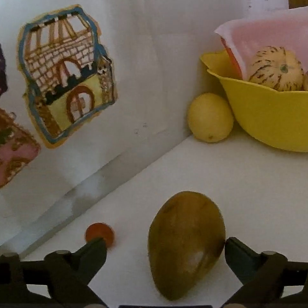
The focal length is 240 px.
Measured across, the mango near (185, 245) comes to 2.5 inches.
